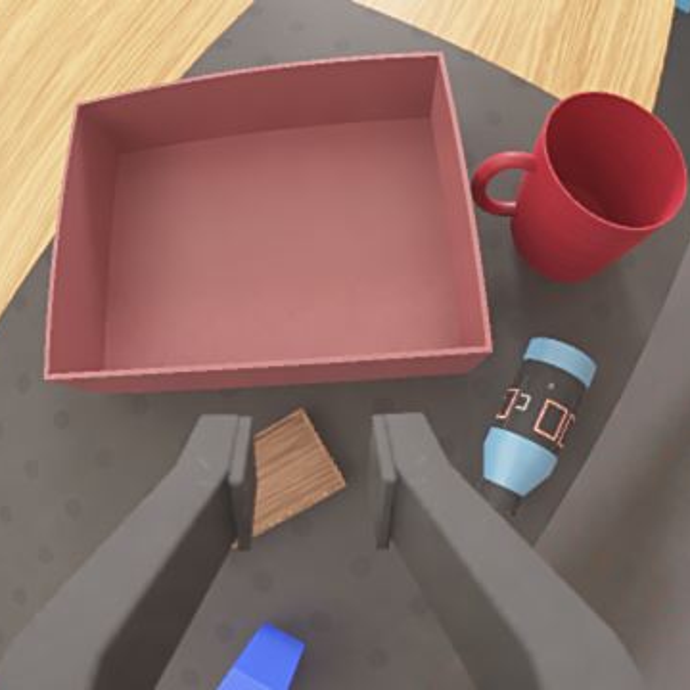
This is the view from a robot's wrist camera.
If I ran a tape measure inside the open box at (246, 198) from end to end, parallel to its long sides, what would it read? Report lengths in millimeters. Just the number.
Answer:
256
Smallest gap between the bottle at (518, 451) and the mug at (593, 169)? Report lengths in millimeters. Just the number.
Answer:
52
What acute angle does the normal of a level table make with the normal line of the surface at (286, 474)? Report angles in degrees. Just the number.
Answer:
0
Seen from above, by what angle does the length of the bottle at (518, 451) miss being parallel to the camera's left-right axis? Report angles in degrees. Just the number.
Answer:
62
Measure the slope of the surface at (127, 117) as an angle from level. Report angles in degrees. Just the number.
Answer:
90
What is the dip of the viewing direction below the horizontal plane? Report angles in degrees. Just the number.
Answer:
78
